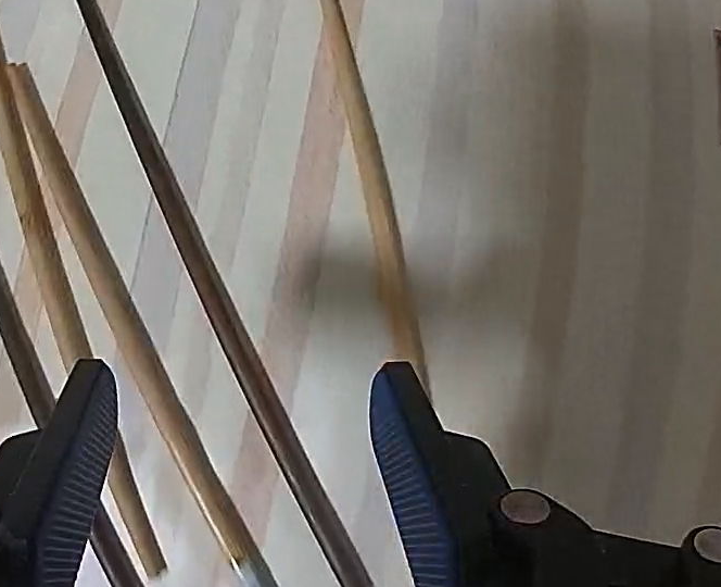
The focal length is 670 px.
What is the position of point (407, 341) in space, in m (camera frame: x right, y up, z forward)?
(0.014, -0.014, 0.191)

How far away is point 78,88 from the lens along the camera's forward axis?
191 millimetres

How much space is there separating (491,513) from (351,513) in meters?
0.115

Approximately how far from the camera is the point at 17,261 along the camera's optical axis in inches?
7.26

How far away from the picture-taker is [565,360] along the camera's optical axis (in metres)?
0.194

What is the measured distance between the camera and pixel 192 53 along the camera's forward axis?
194 millimetres

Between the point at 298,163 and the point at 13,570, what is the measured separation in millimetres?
149

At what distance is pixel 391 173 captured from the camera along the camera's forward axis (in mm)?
195

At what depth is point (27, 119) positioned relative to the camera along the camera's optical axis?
0.618 feet

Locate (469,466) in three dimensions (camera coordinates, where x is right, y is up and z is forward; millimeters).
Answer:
(15, -23, 87)

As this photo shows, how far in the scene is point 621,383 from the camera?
0.195 m

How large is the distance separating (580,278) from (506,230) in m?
0.028

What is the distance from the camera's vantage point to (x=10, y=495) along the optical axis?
0.074m

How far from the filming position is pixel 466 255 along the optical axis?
0.195 metres

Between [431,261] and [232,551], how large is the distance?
0.101m

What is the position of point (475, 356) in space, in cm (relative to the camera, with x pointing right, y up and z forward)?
(3.3, -1.8, 19.2)

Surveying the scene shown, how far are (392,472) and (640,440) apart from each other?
128mm

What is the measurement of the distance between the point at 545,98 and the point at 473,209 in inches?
1.75
